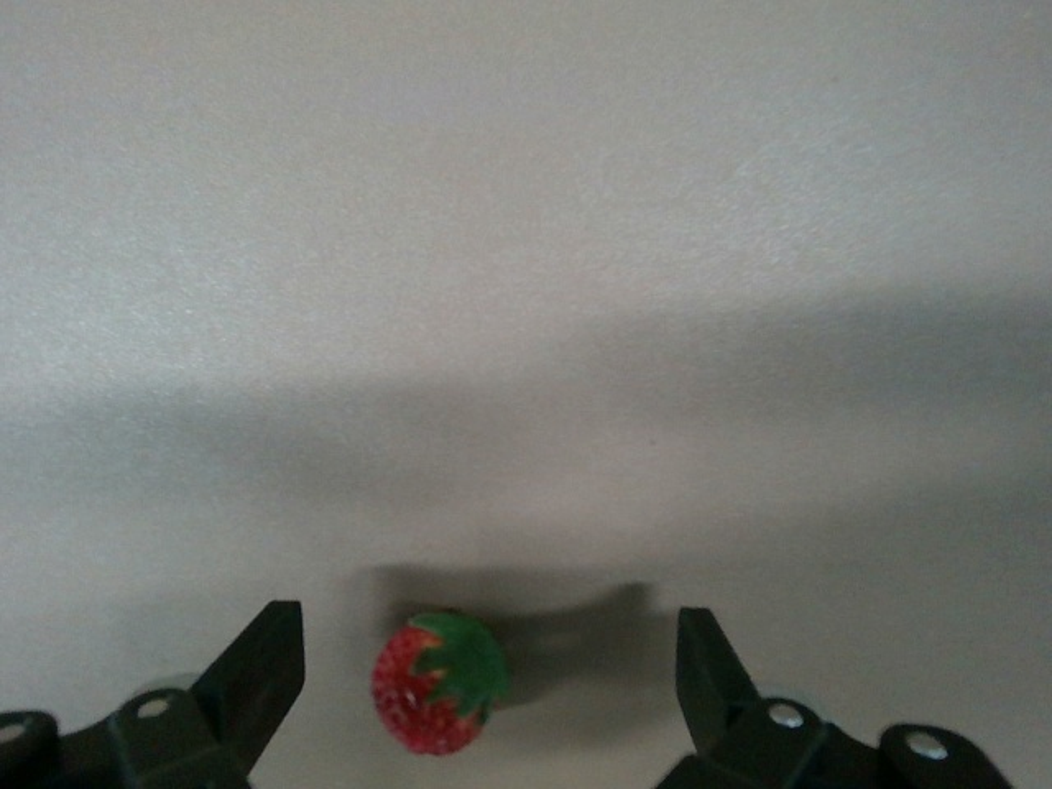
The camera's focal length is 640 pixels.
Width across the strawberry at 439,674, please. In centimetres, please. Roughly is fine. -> Somewhere near 3 cm.
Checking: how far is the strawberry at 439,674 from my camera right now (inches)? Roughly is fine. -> It's 6 in away.
